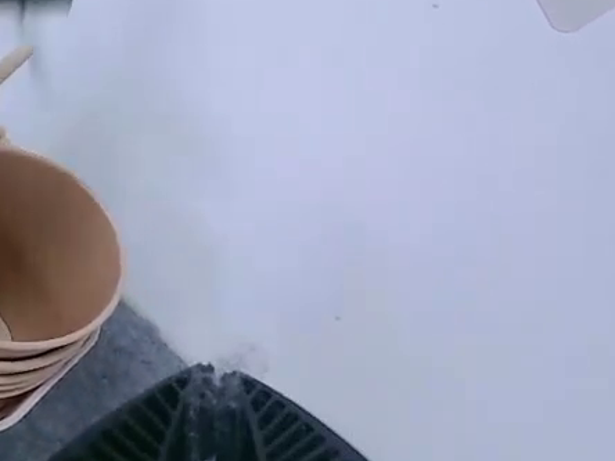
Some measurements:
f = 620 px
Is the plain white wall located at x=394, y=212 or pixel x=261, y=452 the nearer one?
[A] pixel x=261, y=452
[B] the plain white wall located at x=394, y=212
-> A
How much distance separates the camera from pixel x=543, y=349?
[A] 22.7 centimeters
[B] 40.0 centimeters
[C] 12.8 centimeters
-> B
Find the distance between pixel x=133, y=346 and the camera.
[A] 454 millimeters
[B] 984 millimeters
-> A
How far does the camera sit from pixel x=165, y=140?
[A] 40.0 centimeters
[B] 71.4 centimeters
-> A
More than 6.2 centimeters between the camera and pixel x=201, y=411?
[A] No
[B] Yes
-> B
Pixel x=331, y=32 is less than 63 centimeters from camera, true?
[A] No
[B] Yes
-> B
